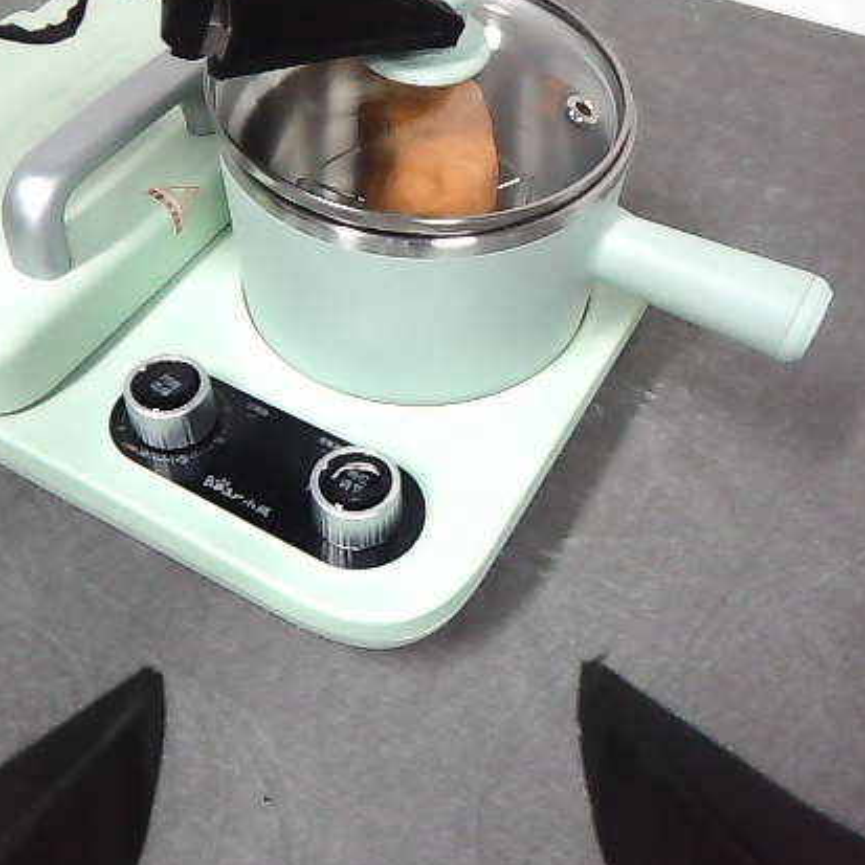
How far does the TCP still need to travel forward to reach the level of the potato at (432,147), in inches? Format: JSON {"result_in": 10}
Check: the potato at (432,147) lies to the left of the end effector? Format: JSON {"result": false}
